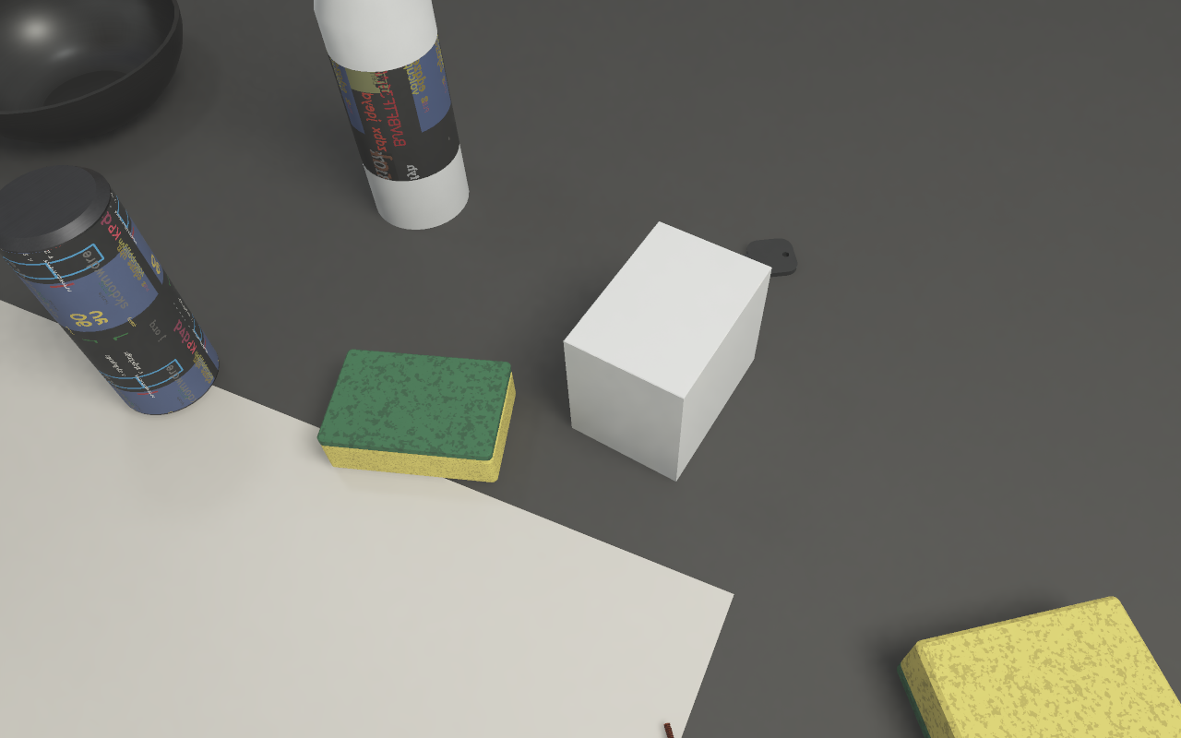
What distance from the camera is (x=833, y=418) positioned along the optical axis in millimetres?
456

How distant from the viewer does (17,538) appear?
43.2 centimetres

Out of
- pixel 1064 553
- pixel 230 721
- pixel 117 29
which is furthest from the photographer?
pixel 117 29

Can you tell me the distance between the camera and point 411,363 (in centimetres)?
45.0

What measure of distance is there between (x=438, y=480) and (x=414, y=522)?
0.03 meters

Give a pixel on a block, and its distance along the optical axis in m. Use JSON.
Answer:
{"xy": [665, 348], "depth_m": 0.393}

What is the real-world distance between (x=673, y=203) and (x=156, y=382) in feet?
1.03

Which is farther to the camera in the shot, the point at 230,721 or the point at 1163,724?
the point at 230,721

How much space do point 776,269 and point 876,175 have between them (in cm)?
11.1

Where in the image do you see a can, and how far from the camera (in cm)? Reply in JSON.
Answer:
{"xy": [105, 287], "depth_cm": 39.3}

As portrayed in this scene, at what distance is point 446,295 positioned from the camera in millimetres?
515

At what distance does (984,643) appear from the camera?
1.155 ft

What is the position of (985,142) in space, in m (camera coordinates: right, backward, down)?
(0.260, -0.576, -0.149)

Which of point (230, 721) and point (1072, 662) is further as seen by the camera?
point (230, 721)

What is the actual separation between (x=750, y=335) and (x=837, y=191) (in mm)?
164

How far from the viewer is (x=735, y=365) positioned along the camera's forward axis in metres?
0.44

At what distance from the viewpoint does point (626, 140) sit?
590mm

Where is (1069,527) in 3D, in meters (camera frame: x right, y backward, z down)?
(0.228, -0.416, 0.075)

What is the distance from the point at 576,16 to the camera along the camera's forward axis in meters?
0.68
